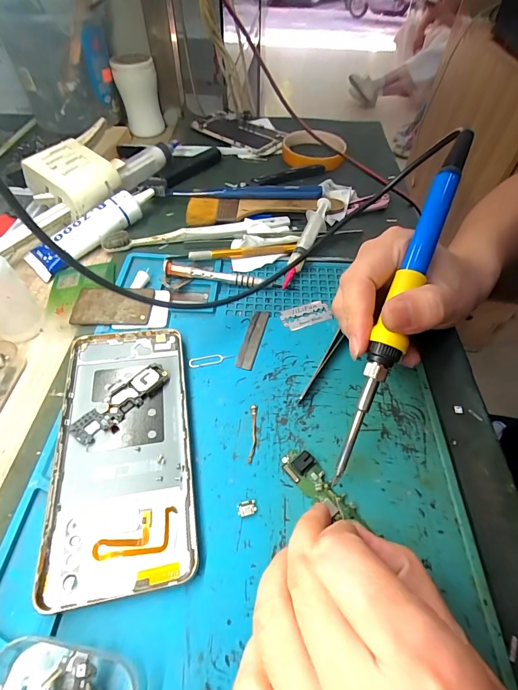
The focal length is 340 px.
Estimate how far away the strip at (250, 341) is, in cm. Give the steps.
Edges: (262, 311), (242, 369)
Actual size across the line of sight: about 4.8 cm
Apparent size = sqrt((262 - 242)^2 + (369 - 311)^2) = 61 px
Depth = focal length * actual size / apparent size = 340 * 4.8 / 61 = 26.8 cm
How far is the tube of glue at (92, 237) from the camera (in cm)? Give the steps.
Edges: (34, 270), (153, 189)
Actual size across the line of sight: about 13.8 cm
Apparent size = sqrt((153 - 34)^2 + (270 - 189)^2) = 144 px
Depth = focal length * actual size / apparent size = 340 * 13.8 / 144 = 32.6 cm
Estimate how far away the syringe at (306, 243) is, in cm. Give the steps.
Edges: (329, 200), (282, 287)
Actual size across the line of sight: about 9.2 cm
Apparent size = sqrt((329 - 282)^2 + (287 - 200)^2) = 99 px
Depth = focal length * actual size / apparent size = 340 * 9.2 / 99 = 31.6 cm
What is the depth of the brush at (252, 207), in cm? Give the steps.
Edges: (185, 211), (341, 211)
Actual size across the line of sight: about 16.5 cm
Apparent size = 341 - 185 = 156 px
Depth = focal length * actual size / apparent size = 340 * 16.5 / 156 = 36.0 cm
